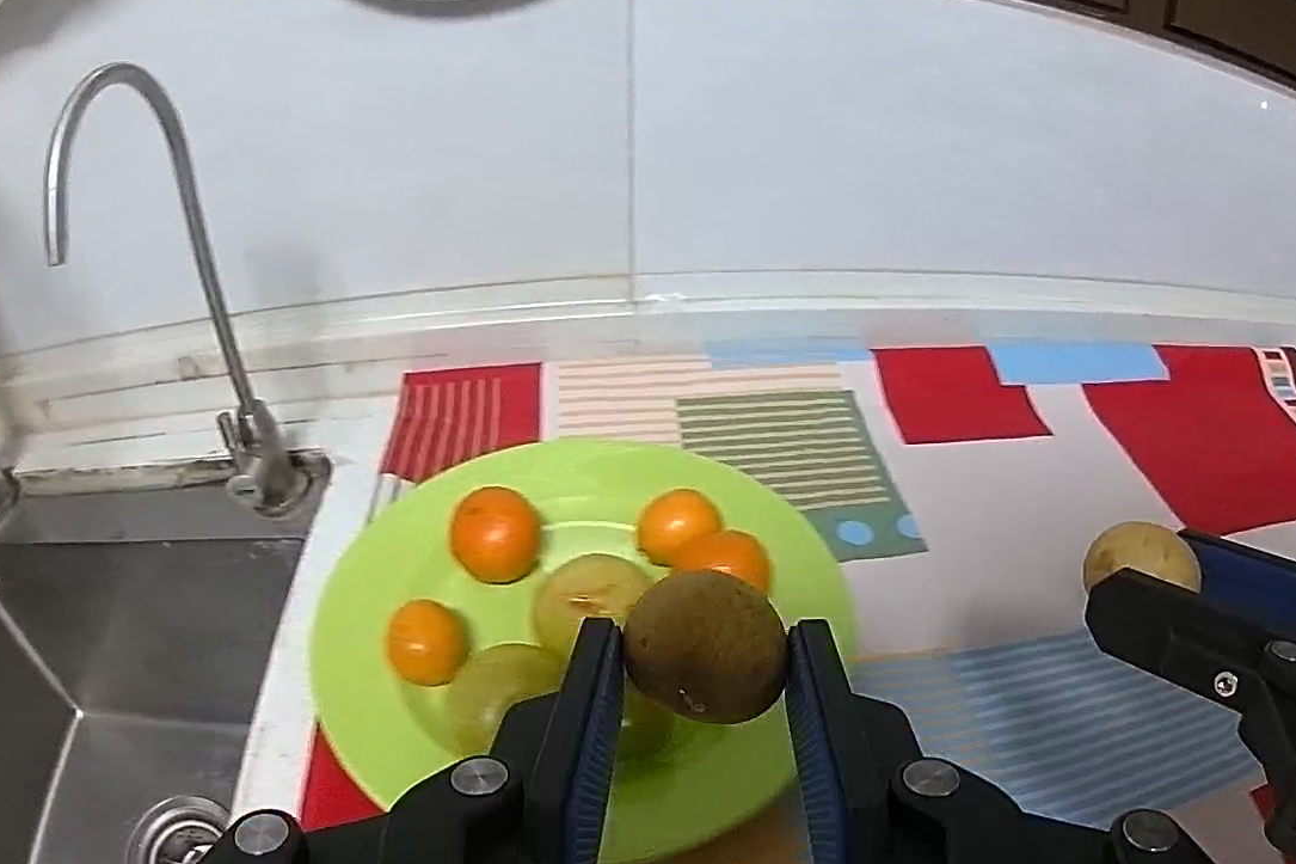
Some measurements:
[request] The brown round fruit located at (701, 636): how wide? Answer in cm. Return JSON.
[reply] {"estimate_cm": 2.6}
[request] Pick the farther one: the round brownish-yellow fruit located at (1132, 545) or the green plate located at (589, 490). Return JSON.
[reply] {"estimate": "green plate"}
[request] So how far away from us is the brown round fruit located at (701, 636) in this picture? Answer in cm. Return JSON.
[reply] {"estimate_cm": 11.1}
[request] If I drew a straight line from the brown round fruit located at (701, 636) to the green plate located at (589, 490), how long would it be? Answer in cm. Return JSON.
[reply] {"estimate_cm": 25.0}
